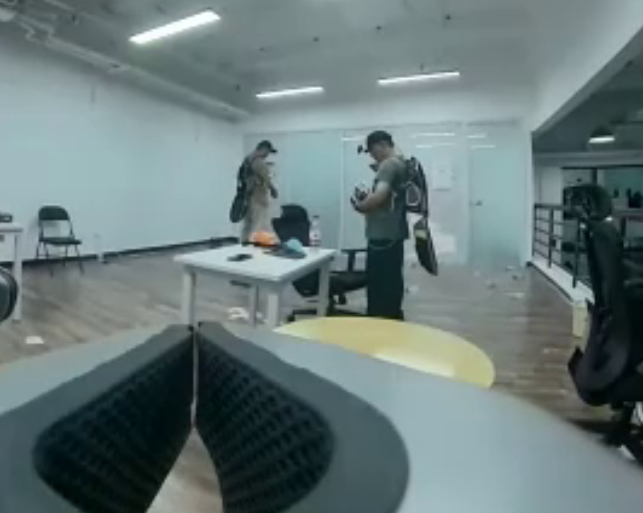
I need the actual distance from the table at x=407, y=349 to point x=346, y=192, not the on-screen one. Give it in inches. 238.3
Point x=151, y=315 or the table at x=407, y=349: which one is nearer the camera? table at x=407, y=349
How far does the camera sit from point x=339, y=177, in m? 6.999
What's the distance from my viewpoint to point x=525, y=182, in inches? 238.1
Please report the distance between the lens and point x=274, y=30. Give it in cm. 497.9
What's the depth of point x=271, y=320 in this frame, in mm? 1759
